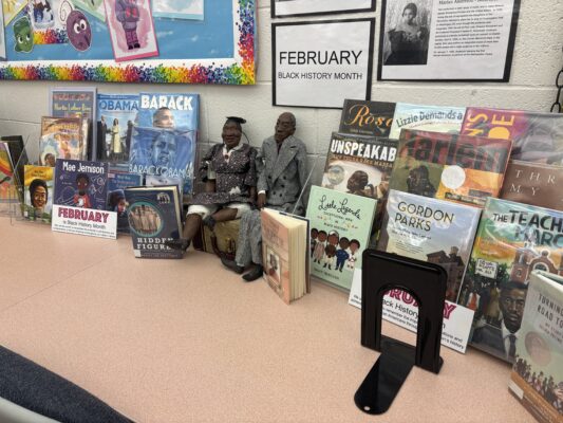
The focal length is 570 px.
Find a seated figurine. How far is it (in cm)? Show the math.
Position in the image: (222, 184)
Edges: (185, 250), (245, 121)
Span in pixels = sqrt((245 - 185)**2 + (250 - 121)**2) = 142 px
Actual span ~ 36.9 cm
Distance from the camera = focal length * actual span / span in pixels = 570 * 36.9 / 142 = 148.1 cm
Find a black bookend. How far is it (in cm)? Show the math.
Position in the image: (394, 349)
Edges: (386, 410), (409, 258)
Span in pixels = sqrt((409 - 386)**2 + (410 - 258)**2) = 154 px
Actual span ~ 27.4 cm
Distance from the camera = focal length * actual span / span in pixels = 570 * 27.4 / 154 = 101.4 cm
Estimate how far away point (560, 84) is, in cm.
115.0
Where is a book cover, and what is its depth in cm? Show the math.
Position in the image: (450, 166)
Edges: (395, 163), (505, 169)
Span in pixels = sqrt((505 - 395)**2 + (169 - 163)**2) = 110 px
Actual span ~ 22.2 cm
Distance from the camera = focal length * actual span / span in pixels = 570 * 22.2 / 110 = 115.0 cm
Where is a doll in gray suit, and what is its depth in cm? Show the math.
Position in the image: (271, 191)
Edges: (244, 278), (295, 120)
Span in pixels = sqrt((295 - 244)**2 + (278 - 120)**2) = 166 px
Actual span ~ 41.5 cm
Distance from the camera = focal length * actual span / span in pixels = 570 * 41.5 / 166 = 142.5 cm
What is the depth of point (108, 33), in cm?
167.6
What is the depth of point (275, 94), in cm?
147.3
